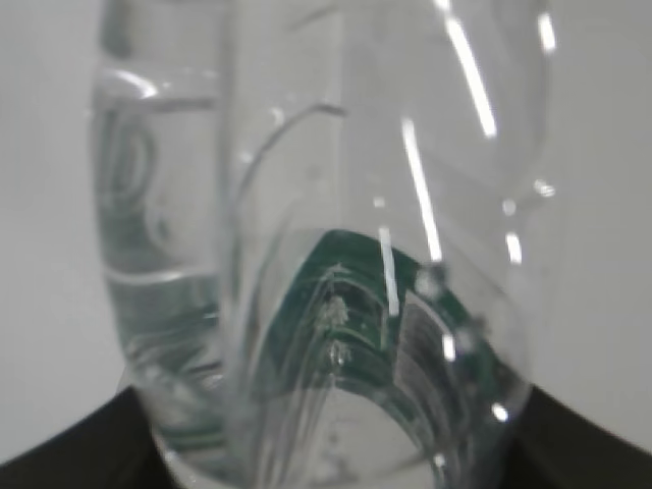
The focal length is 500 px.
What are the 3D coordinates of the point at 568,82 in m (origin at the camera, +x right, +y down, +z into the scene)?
(0.169, -0.102, 0.354)

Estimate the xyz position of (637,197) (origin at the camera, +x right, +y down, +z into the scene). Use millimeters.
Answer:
(213, -21, 349)

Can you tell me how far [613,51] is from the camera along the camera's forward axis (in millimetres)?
350

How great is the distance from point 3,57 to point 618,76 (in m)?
0.415

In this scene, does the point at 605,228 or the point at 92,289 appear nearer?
the point at 605,228

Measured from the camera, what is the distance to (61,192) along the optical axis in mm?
398

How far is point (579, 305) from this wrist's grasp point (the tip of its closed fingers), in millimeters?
294

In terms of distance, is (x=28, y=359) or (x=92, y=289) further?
(x=92, y=289)

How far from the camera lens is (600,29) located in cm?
35.1

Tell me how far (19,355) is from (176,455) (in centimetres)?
35.1

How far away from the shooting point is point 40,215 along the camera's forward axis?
1.228 ft

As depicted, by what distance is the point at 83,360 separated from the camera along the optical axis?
1.448 ft

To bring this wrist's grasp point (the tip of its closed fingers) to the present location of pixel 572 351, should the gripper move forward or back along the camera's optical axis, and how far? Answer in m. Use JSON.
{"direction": "forward", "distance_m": 0.234}

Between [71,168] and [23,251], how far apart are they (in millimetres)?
80

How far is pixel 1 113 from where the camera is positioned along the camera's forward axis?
1.088ft

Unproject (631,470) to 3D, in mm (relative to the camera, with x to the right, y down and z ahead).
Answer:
(36, 29, 60)

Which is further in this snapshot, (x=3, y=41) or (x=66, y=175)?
(x=66, y=175)

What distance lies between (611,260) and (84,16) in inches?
17.60

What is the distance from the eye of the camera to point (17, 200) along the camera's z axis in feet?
1.152

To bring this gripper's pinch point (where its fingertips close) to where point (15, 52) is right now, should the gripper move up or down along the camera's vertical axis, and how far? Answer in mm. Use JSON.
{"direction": "up", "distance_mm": 143}

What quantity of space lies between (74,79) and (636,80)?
1.380 feet

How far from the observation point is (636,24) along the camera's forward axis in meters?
0.347

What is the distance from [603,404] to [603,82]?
0.741ft

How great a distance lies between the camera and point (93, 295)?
448 millimetres

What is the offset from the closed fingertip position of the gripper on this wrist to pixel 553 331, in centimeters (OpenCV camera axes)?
(16.1, 4.9, 23.6)
